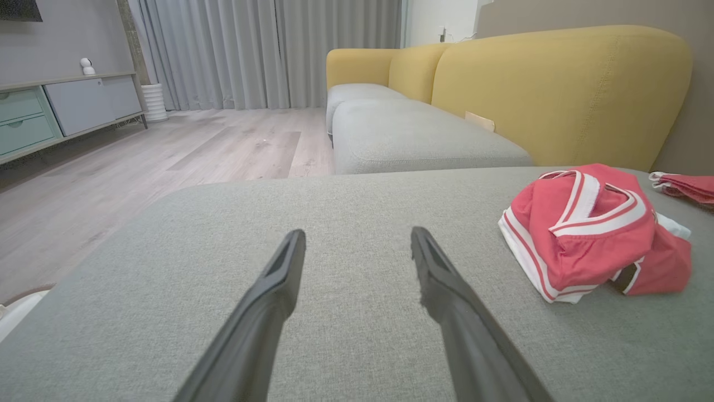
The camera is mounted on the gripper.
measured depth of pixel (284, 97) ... 3.64 m.
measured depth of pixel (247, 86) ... 3.52 m.
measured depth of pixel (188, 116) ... 3.16 m.
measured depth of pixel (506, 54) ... 0.97 m.
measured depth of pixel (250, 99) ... 3.59 m.
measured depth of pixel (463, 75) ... 1.28 m.
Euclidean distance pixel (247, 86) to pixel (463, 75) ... 3.12 m.
